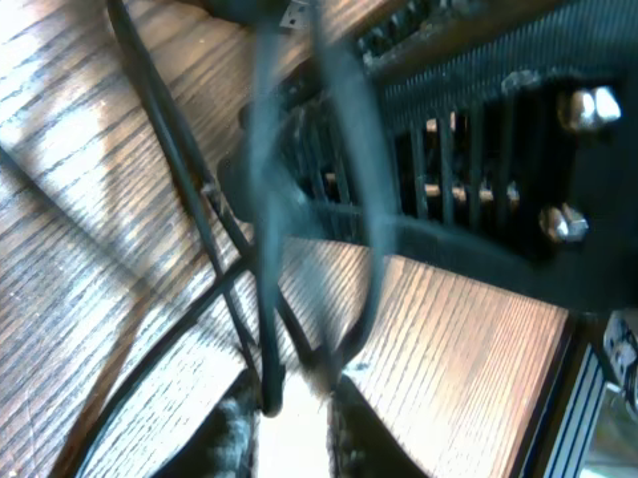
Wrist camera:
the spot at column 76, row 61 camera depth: 119 millimetres.
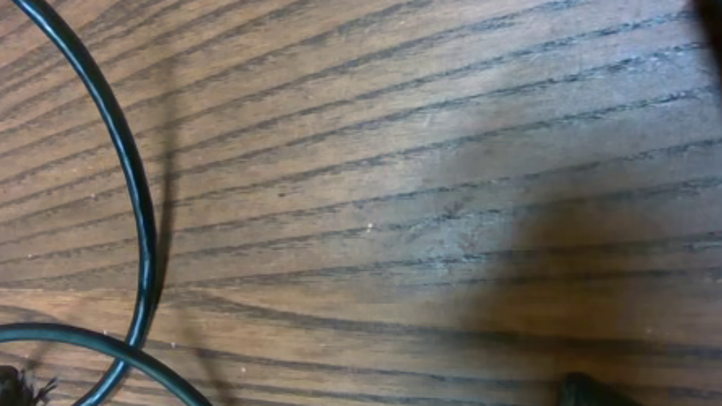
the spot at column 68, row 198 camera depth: 145 millimetres.
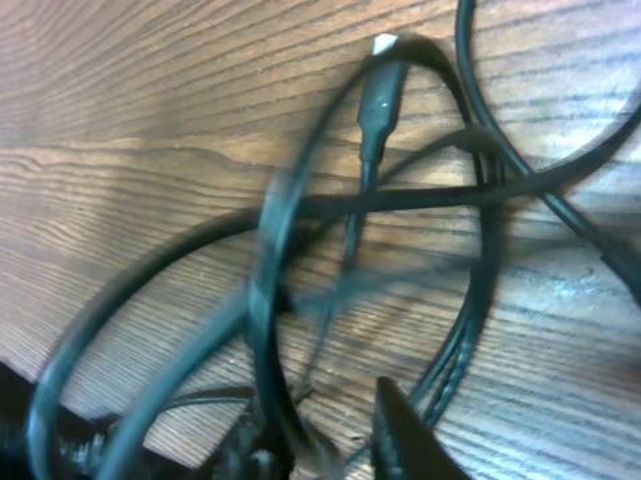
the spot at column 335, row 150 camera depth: 156 millimetres.
